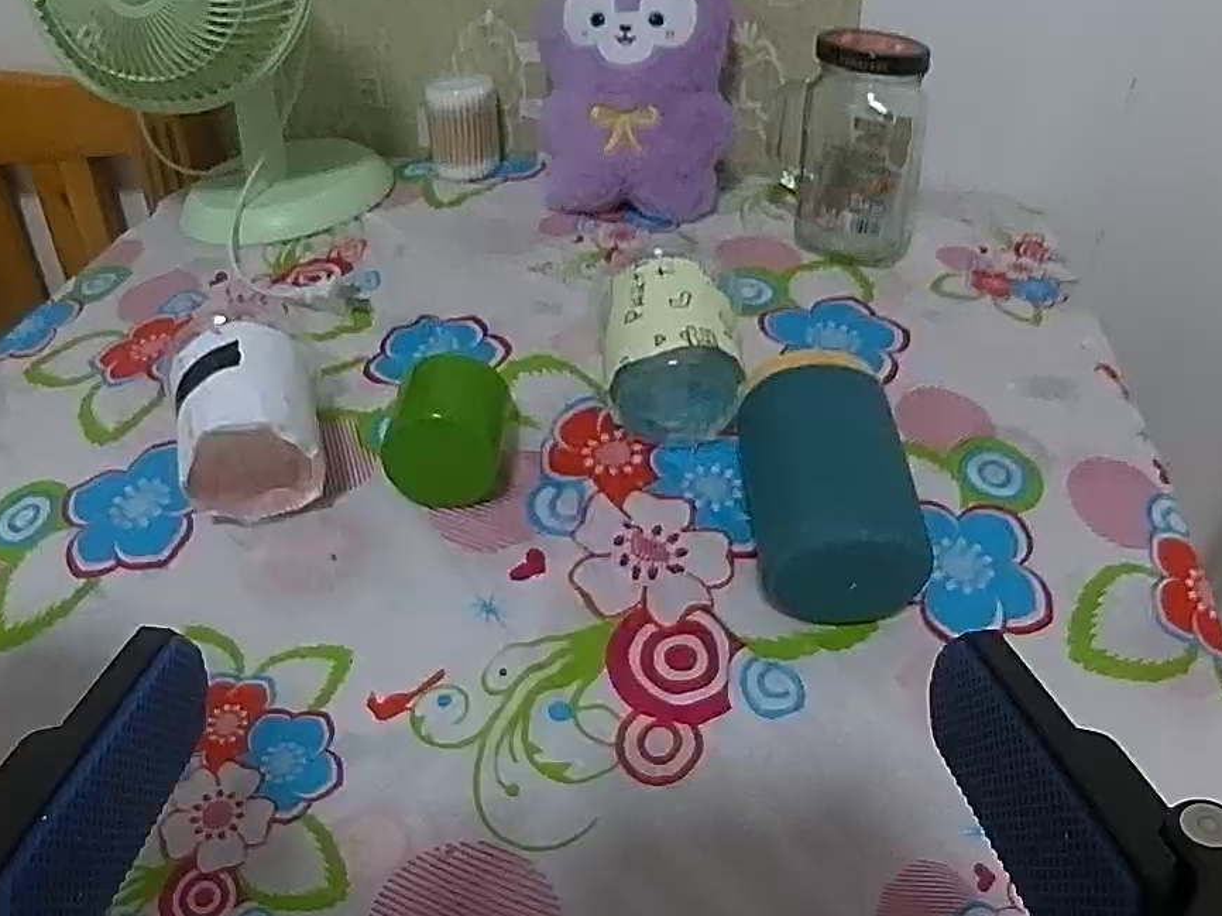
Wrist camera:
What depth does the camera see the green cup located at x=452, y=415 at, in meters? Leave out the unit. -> 0.337
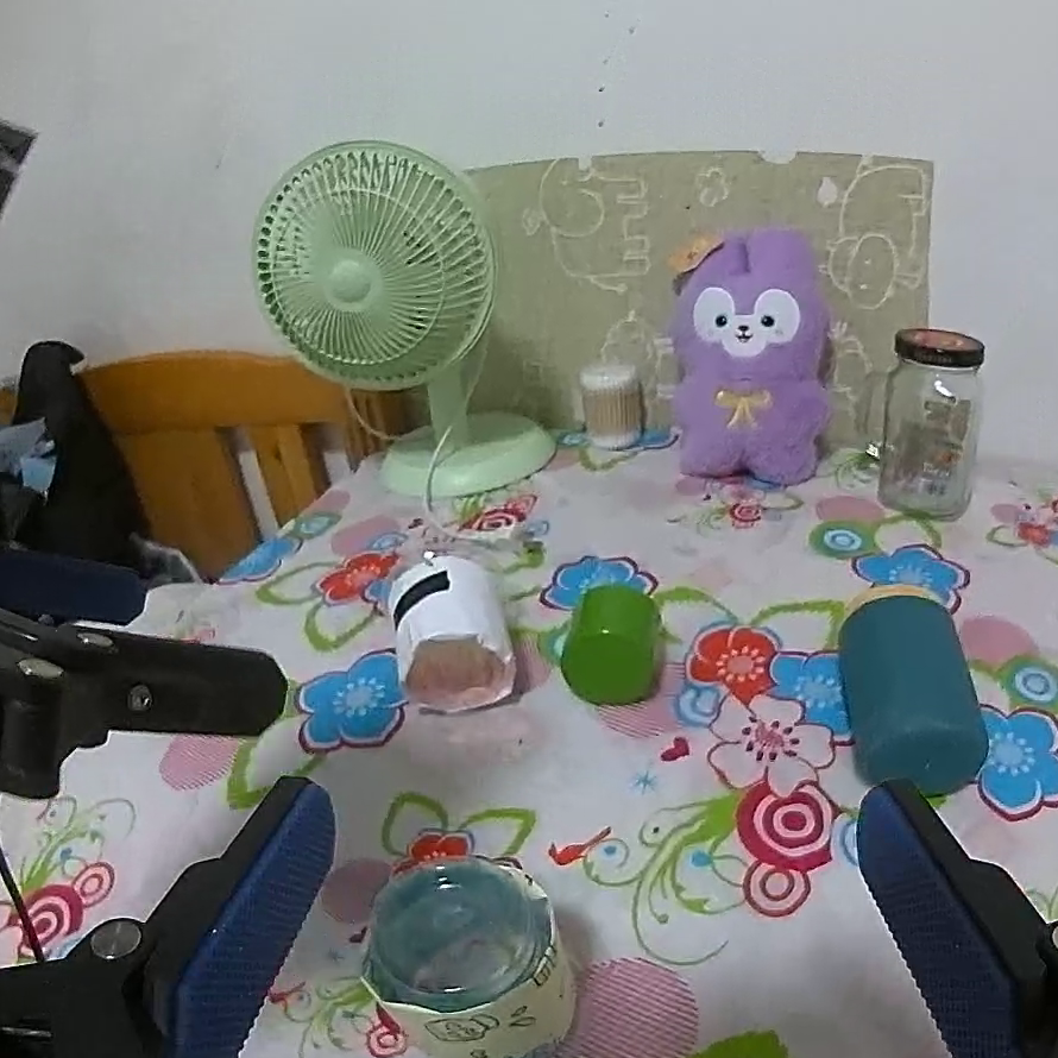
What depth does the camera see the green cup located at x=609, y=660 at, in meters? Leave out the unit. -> 0.372
